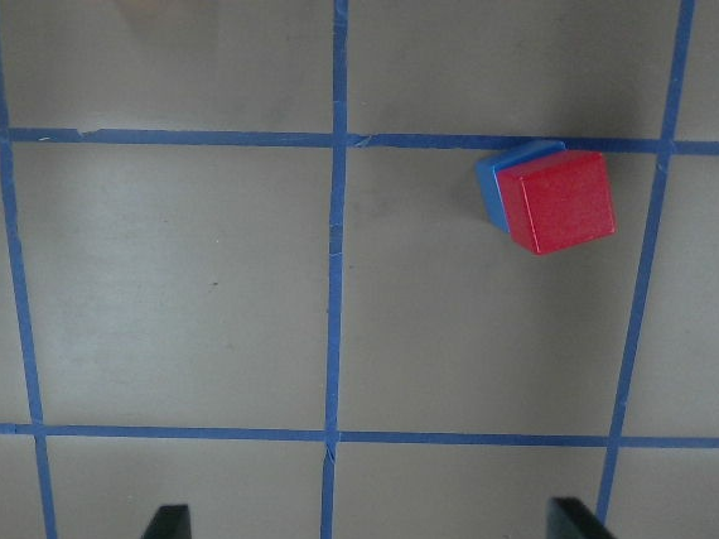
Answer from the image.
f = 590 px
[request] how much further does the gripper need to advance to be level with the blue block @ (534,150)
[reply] Approximately 241 mm.
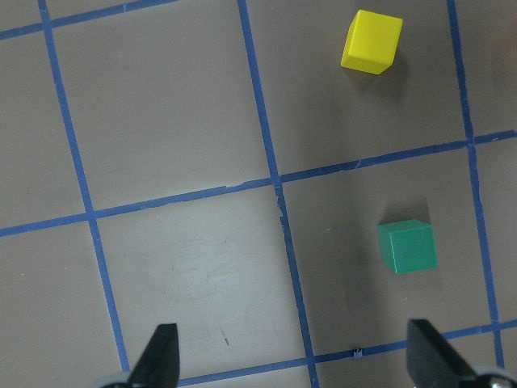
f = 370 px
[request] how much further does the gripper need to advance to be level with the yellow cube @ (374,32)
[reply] Approximately 263 mm.
